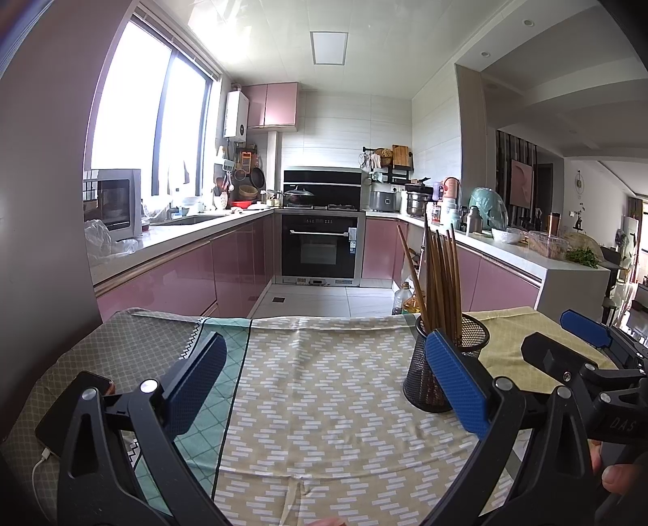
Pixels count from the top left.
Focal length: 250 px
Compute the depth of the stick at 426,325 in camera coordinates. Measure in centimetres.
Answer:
25.8 cm.
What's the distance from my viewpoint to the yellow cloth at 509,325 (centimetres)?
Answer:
39.3 cm.
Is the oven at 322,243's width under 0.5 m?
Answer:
Nope.
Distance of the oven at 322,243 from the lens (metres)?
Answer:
2.451 m.
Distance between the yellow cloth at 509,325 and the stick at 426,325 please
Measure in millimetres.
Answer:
300 mm.
